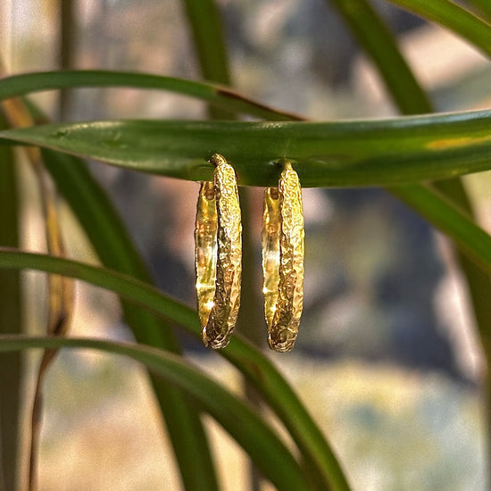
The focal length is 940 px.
**Question:** What's the physical length of the gold hoop earring at (218, 253)?
**Answer:** 2.4cm.

